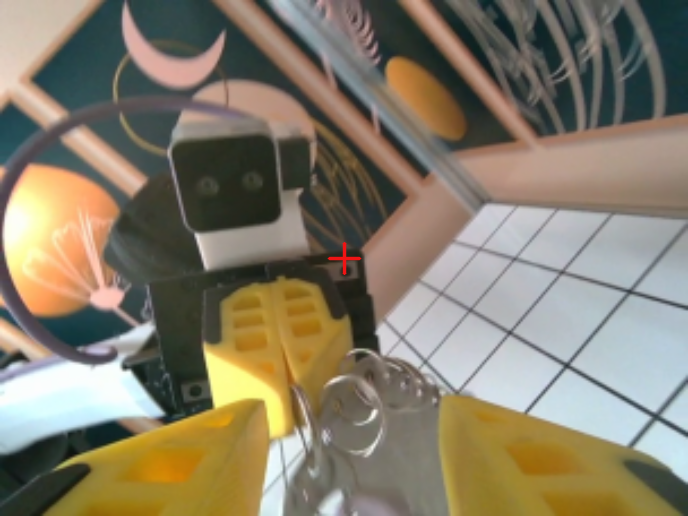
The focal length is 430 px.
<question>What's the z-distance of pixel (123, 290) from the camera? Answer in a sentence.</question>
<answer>Judging by eye, pixel (123, 290) is 766 mm from the camera.</answer>
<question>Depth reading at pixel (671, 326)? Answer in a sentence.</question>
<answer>Measured from the camera, pixel (671, 326) is 377 mm away.</answer>
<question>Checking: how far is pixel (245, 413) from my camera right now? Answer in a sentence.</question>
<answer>Relative to the camera, pixel (245, 413) sits at a depth of 81 mm.</answer>
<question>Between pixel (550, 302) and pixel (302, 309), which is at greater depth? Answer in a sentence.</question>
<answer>In this photo, of pixel (550, 302) and pixel (302, 309), the more distant one is pixel (550, 302).</answer>
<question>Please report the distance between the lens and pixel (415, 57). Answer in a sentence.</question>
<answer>Pixel (415, 57) appears at a camera distance of 628 mm.</answer>
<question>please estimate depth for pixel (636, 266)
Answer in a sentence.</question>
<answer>The z-distance from the camera to pixel (636, 266) is 449 mm.</answer>
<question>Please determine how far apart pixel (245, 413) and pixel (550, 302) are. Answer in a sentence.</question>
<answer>Pixel (245, 413) and pixel (550, 302) are 506 mm apart.</answer>
